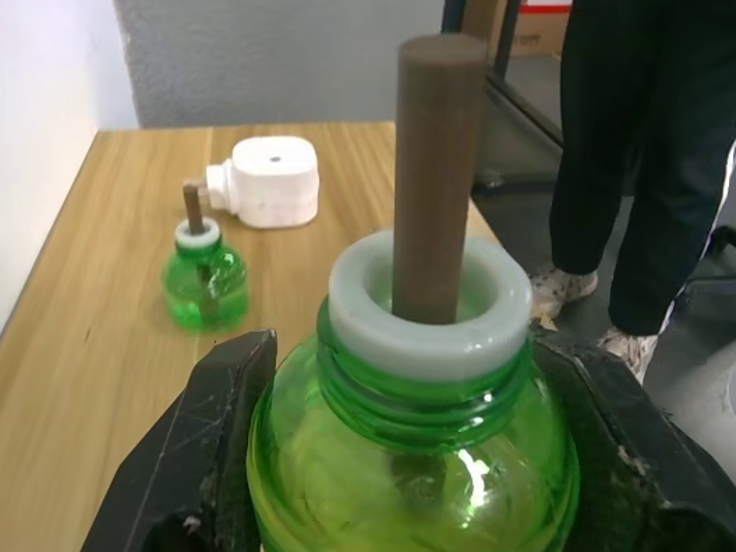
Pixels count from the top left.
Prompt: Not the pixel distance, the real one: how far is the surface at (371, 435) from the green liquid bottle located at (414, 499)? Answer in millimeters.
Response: As the crow flies, the surface at (371, 435) to the green liquid bottle located at (414, 499) is 9 millimetres.

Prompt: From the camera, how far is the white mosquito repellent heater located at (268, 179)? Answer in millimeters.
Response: The white mosquito repellent heater located at (268, 179) is at a depth of 347 millimetres.

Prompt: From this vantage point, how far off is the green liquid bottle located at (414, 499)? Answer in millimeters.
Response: Looking through the camera, the green liquid bottle located at (414, 499) is about 63 millimetres away.

